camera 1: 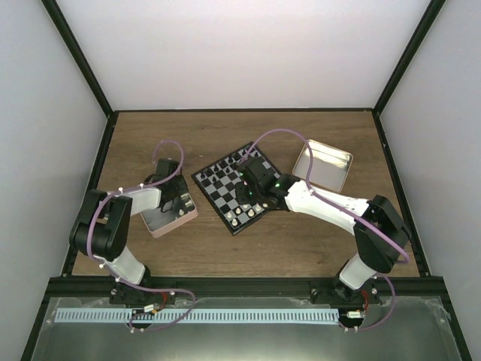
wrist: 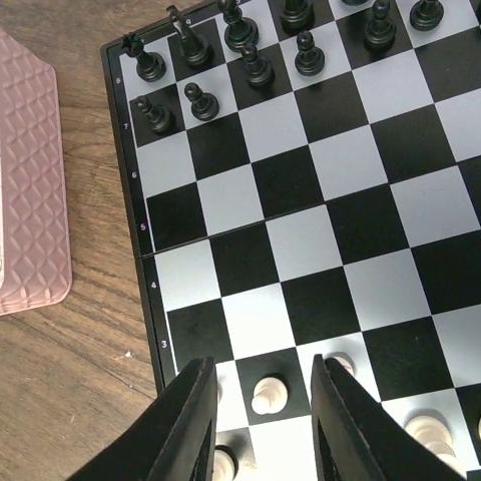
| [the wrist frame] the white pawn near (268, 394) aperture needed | 0.016 m |
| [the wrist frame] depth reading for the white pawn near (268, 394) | 0.179 m |
